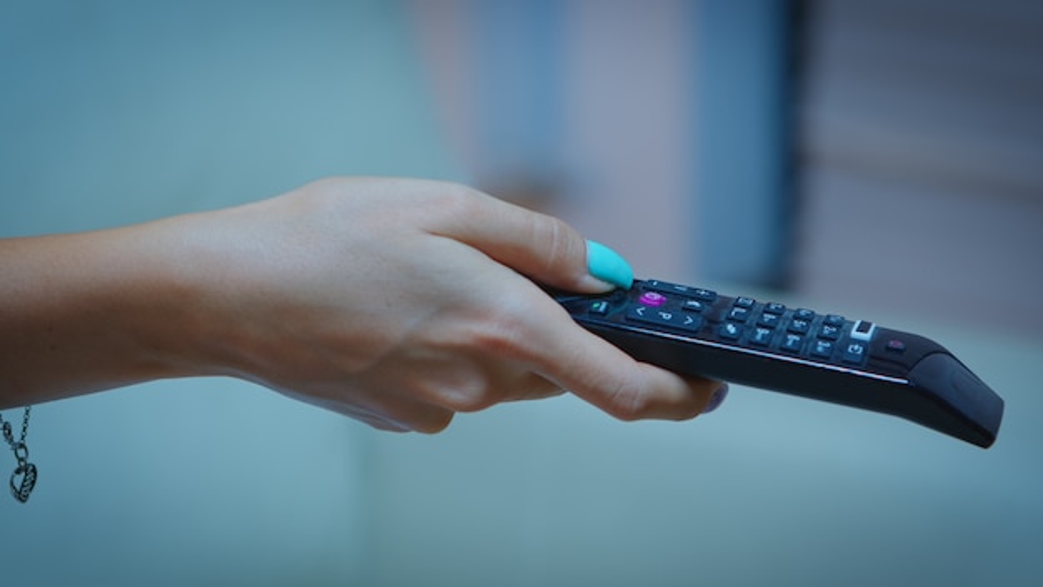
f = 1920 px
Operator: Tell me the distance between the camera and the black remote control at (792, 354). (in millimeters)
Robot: 571 mm
